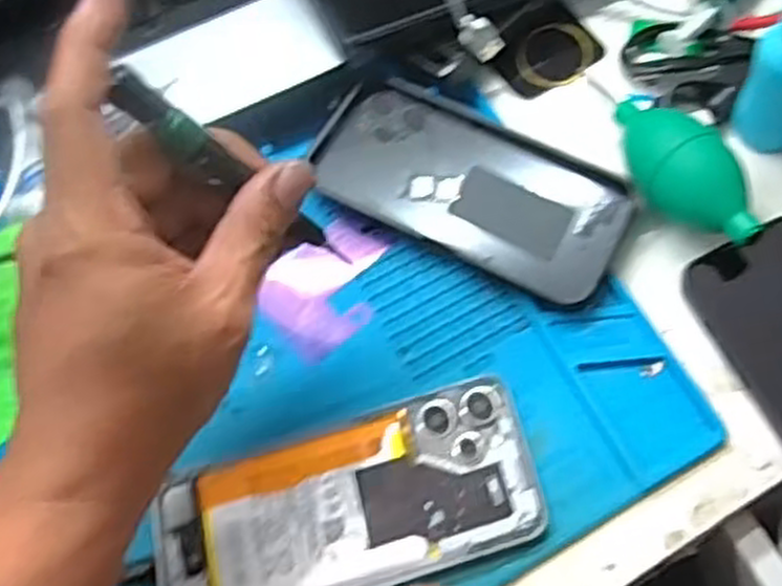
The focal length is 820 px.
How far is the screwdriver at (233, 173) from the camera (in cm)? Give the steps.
Edges: (111, 71), (334, 252)
Real span across the view: about 11.4 cm
Span in pixels = sqrt((334 - 111)^2 + (252 - 71)^2) = 287 px
Depth = focal length * real span / span in pixels = 820 * 11.4 / 287 = 32.6 cm
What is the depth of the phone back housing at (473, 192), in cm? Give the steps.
Edges: (329, 118), (615, 254)
Real span across the view: about 17.2 cm
Span in pixels = sqrt((615 - 329)^2 + (254 - 118)^2) = 317 px
Depth = focal length * real span / span in pixels = 820 * 17.2 / 317 = 44.5 cm
